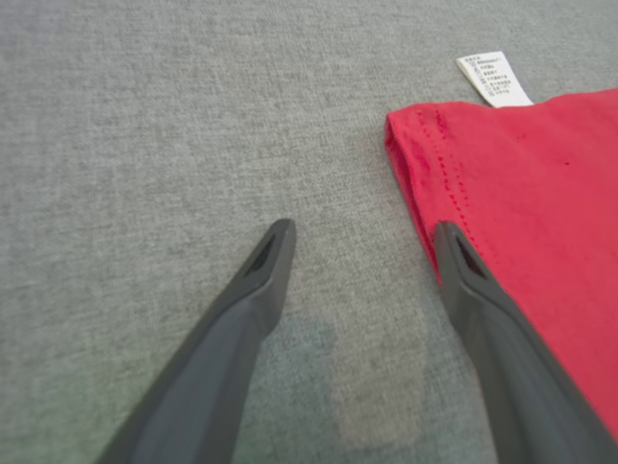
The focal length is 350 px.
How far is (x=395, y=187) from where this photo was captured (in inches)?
4.35

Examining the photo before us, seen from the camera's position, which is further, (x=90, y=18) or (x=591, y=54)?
(x=591, y=54)

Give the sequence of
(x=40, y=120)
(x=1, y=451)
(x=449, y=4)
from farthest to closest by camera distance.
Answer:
(x=449, y=4) > (x=40, y=120) > (x=1, y=451)

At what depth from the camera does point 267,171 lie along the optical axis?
10.4cm

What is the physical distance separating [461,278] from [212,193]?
0.225ft

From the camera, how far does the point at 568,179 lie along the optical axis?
0.121 meters

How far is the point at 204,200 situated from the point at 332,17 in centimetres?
8.9

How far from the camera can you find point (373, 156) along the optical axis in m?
0.111

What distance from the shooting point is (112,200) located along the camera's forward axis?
0.094 m

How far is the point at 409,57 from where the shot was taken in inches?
5.10

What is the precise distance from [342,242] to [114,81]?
0.081 metres

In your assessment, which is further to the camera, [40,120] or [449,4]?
[449,4]

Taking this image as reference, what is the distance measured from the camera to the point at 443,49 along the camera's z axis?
0.136 meters

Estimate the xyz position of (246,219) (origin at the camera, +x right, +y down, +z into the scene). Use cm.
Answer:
(-1.7, -0.3, 9.8)

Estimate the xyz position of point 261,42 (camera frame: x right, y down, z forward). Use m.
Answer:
(-0.016, -0.065, 0.119)

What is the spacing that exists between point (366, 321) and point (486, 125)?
0.085 metres

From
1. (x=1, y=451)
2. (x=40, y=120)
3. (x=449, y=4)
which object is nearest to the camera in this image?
(x=1, y=451)

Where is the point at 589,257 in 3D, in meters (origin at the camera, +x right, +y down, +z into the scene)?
(0.098, 0.009, 0.110)

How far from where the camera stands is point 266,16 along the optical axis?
0.123m

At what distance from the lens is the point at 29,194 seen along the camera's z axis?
9.1 centimetres

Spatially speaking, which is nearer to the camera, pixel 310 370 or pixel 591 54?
pixel 310 370

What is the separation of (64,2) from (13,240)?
78 millimetres

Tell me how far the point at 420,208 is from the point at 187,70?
84mm
